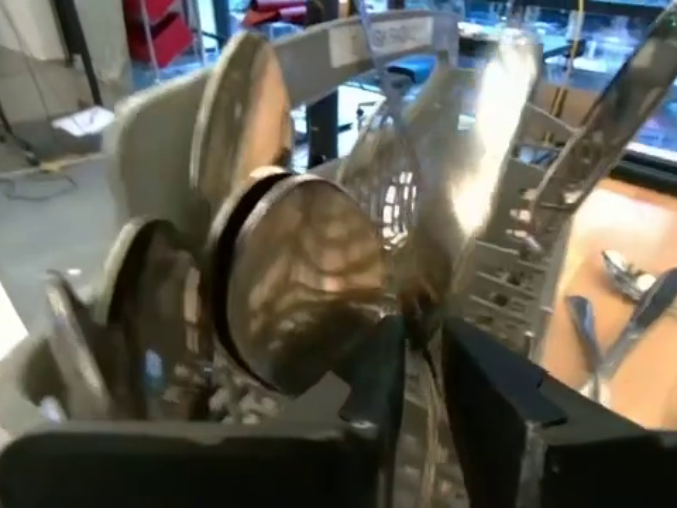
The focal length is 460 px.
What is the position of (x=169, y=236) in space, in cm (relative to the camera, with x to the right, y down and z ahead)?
(-3.5, -0.4, 9.6)

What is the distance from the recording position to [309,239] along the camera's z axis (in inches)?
4.17

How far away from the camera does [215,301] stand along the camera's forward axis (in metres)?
0.10

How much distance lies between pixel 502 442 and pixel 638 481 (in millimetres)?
30

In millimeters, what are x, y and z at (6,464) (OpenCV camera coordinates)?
(-26, 16, 37)

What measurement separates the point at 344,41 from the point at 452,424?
5.01 inches

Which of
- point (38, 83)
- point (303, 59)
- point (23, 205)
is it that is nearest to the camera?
point (303, 59)

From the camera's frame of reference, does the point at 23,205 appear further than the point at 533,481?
Yes

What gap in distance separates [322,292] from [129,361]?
43mm

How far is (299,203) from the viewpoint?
103mm

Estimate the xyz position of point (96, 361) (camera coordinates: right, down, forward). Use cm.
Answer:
(-4.3, 1.9, 8.3)

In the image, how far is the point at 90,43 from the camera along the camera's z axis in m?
3.14

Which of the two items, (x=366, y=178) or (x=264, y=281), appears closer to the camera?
(x=264, y=281)

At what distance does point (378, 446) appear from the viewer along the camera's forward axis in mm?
60

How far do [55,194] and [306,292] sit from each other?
256.9 centimetres

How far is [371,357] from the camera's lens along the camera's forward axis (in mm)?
81

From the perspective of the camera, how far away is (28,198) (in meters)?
2.24

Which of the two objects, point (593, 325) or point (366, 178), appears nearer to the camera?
point (366, 178)

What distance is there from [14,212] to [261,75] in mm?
2474

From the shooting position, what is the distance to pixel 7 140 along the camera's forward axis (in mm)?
2641

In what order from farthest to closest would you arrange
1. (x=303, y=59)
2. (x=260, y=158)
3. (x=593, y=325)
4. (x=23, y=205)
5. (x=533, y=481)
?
(x=23, y=205) → (x=593, y=325) → (x=303, y=59) → (x=260, y=158) → (x=533, y=481)

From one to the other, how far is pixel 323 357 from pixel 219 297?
2.9 centimetres

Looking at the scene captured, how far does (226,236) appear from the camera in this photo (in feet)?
0.33
